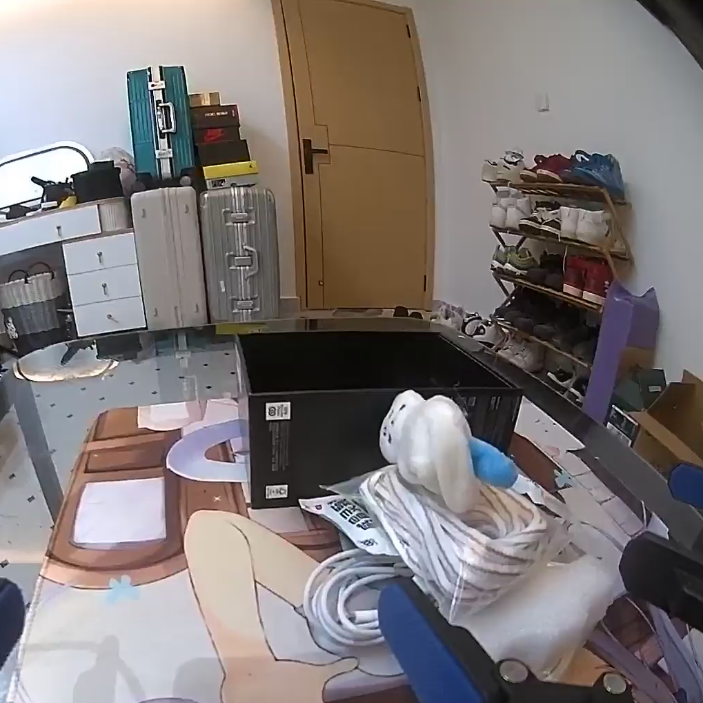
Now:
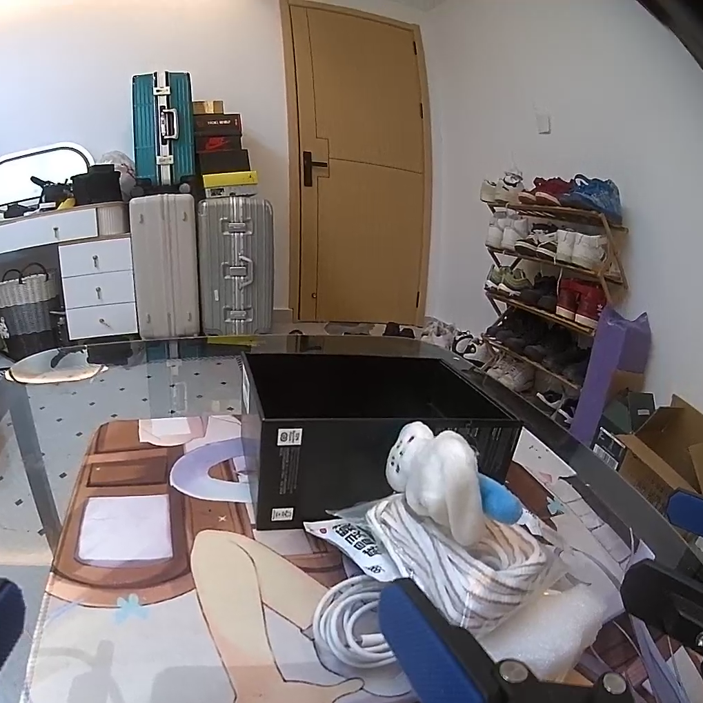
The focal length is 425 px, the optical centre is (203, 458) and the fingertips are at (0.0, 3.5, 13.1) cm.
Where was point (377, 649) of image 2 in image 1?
[371, 625]
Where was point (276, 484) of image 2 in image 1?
[268, 461]
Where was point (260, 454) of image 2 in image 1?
[249, 430]
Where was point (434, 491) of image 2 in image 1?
[422, 455]
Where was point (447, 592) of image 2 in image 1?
[440, 562]
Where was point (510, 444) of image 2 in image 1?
[510, 414]
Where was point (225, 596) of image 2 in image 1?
[217, 575]
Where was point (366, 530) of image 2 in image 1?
[360, 504]
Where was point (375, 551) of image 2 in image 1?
[369, 525]
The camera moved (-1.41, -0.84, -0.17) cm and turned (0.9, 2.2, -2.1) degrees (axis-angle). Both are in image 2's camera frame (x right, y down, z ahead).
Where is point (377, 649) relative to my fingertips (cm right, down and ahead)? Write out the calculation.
Match in image 1: (371, 625)
Lens distortion: too large to triangulate
Depth ≈ 15.7 cm
Right of the camera ≈ 7.4 cm
Down from the camera ≈ 8.2 cm
Offset = (right, down, depth) - fingertips = (7.4, 8.2, 15.7) - (0.0, 3.5, 13.1) = (7.4, 4.7, 2.6) cm
Between the fingers? no
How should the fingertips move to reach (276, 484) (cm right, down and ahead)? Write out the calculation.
Match in image 1: (268, 461)
Lens distortion: small
Corrected for the turn = (268, 461) rotated by (-0.9, -2.2, 2.1) degrees = (251, 470)
Parallax in x = 251 - 276 = -25 px
Pixels from centre = 251 - 203 = 48 px
Depth = (focal length × move right - pixels from centre × move ahead) / parallax = (425 × (-1.41) - 48 × (-0.17)) / (-25) = (-599.25 - (-8.16)) / (-25) = -591.09 / (-25) = 23.6 cm
Right of the camera = (x - centre x) × depth / focal length = (276 - 203) × 23.6 / 425 = 4.1 cm
Down from the camera = (y - centre y) × depth / focal length = (484 - 458) × 23.6 / 425 = 1.4 cm
Offset = (right, down, depth) - fingertips = (4.1, 1.4, 23.6) - (0.0, 3.5, 13.1) = (4.1, -2.1, 10.5) cm
Between the fingers? no
